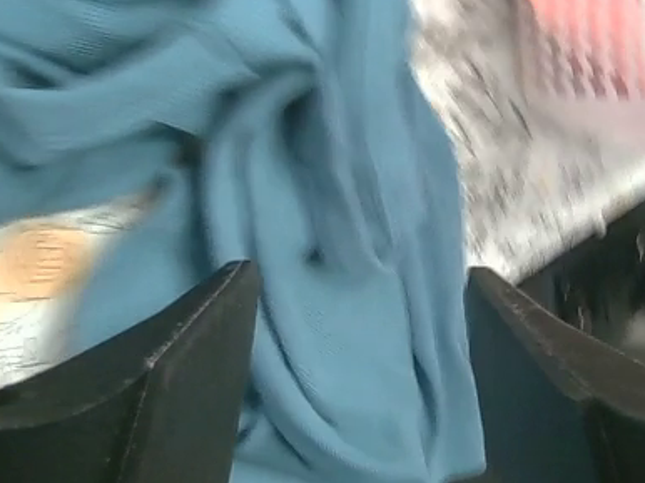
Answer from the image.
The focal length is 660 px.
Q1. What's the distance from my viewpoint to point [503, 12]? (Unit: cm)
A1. 34.3 cm from the camera.

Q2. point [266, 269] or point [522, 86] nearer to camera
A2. Looks like point [266, 269].

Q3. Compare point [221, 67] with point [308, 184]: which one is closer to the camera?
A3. Going with point [221, 67].

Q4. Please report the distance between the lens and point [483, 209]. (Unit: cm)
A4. It's roughly 35.6 cm from the lens.

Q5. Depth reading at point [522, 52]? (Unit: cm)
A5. It's 34.5 cm away.

